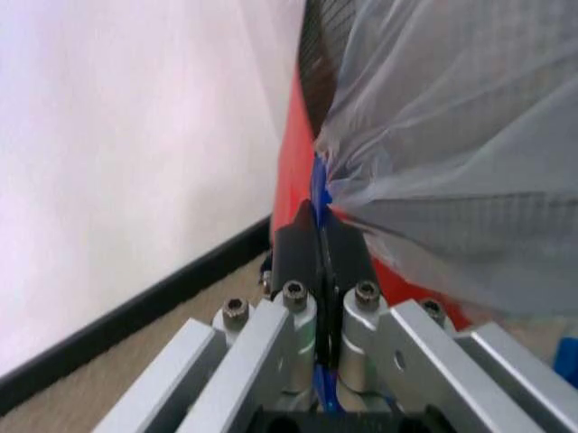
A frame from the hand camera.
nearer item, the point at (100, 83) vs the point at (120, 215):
the point at (100, 83)
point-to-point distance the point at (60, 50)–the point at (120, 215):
164 millimeters
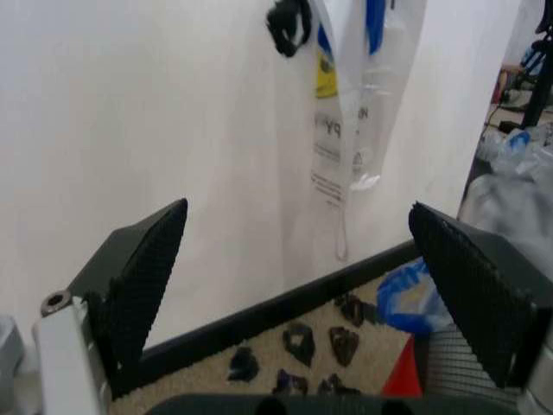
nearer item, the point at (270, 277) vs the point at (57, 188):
the point at (57, 188)
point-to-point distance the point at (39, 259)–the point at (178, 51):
239 millimeters
